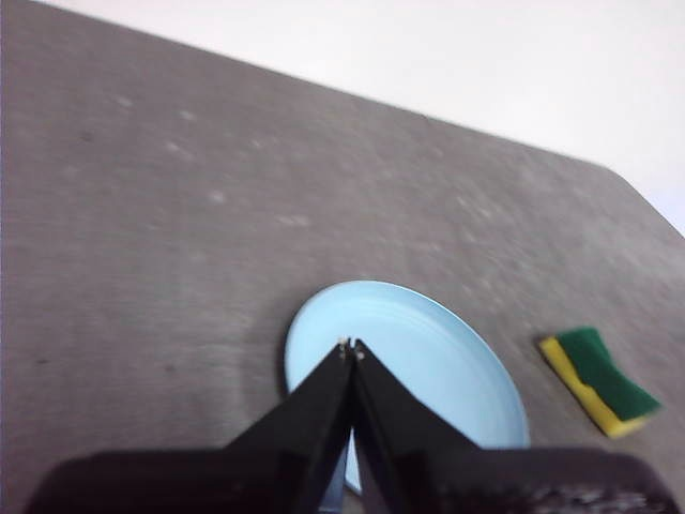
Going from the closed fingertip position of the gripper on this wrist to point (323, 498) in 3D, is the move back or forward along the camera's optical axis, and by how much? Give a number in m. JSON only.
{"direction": "back", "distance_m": 0.044}

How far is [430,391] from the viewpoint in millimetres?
403

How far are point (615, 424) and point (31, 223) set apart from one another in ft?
1.690

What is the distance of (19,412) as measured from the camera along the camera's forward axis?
0.268 m

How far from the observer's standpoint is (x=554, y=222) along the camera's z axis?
2.582 feet

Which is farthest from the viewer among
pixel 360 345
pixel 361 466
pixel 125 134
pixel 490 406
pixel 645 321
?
pixel 645 321

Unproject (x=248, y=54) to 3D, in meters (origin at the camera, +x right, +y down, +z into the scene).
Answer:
(-0.149, -0.298, 0.714)

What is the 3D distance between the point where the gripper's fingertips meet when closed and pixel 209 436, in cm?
20.9

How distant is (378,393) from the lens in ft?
0.322

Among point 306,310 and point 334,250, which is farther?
point 334,250

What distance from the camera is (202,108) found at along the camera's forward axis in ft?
1.897

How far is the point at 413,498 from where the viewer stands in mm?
62

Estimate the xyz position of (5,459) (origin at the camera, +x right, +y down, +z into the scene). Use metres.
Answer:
(-0.178, 0.104, 0.249)

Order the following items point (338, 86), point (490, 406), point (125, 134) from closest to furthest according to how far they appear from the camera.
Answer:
point (490, 406) → point (125, 134) → point (338, 86)

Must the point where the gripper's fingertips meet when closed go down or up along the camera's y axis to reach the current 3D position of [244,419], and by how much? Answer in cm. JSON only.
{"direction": "down", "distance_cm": 7.9}

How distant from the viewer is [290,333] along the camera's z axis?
14.09 inches

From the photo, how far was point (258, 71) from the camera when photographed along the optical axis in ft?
2.366

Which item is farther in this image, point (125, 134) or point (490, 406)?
point (125, 134)

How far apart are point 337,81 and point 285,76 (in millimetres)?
87

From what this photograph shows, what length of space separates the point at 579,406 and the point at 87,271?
1.479 ft

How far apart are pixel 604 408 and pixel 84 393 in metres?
0.429

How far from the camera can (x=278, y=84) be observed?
720 mm

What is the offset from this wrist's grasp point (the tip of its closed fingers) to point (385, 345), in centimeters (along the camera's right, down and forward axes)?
(3.0, 4.9, 28.6)

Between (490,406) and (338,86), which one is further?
(338,86)

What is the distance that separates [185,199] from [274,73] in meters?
0.367

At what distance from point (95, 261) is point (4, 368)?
100 mm

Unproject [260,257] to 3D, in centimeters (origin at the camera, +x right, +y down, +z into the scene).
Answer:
(-8.1, 0.0, 43.8)
